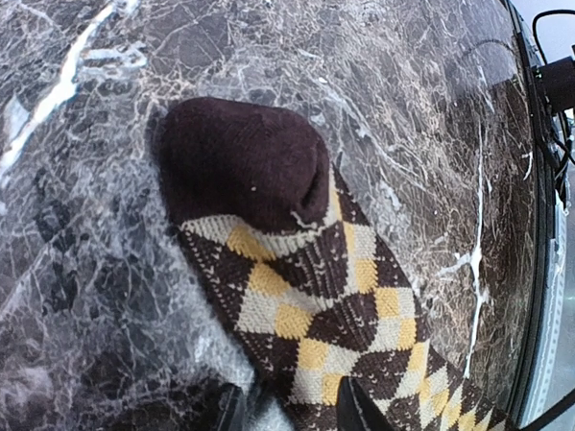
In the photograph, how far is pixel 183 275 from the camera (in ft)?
0.30

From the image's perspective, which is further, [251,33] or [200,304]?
[251,33]

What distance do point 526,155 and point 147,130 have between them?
1.040 feet

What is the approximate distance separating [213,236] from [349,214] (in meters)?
0.05

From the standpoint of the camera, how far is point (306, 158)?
87mm

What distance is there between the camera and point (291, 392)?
0.10 m

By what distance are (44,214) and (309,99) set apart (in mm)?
102

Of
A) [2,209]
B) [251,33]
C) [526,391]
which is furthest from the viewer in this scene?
[526,391]

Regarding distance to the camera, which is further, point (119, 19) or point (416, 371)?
point (416, 371)

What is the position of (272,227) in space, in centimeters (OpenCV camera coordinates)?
(-0.4, 0.3, 8.6)

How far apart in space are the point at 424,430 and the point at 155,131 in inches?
6.79

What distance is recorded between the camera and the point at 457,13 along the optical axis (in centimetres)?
22.7

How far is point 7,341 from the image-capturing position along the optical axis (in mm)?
63

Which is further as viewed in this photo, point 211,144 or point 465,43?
point 465,43

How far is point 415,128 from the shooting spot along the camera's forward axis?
6.26 inches

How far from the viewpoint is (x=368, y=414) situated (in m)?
0.07

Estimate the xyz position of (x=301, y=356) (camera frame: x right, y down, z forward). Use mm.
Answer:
(5, 46, 101)

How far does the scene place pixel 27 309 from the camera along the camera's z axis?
6.8cm

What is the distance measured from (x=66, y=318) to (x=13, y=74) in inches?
2.99

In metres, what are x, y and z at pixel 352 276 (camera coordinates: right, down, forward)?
(0.021, 0.020, 0.105)

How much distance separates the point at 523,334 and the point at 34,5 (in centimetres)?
36.0

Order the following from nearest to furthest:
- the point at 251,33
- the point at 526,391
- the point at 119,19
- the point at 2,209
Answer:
1. the point at 2,209
2. the point at 119,19
3. the point at 251,33
4. the point at 526,391

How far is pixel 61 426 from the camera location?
6.6cm
